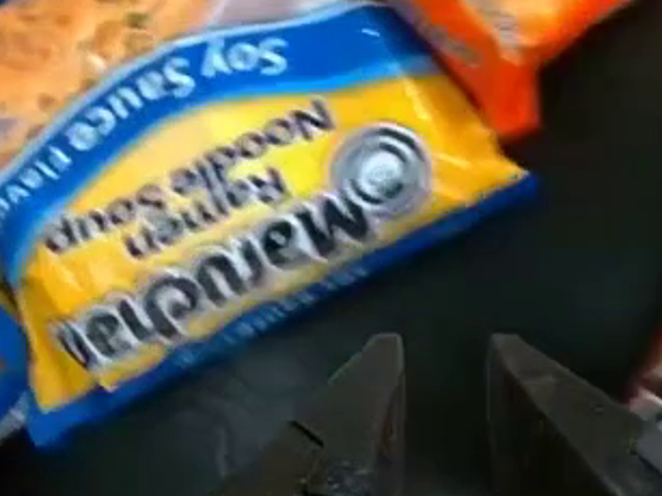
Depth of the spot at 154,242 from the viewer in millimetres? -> 162
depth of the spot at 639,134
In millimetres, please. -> 172
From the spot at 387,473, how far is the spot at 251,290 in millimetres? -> 89
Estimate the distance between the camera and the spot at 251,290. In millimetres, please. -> 162
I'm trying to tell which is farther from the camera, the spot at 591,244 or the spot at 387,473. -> spot at 591,244
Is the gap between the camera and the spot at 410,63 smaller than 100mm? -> no
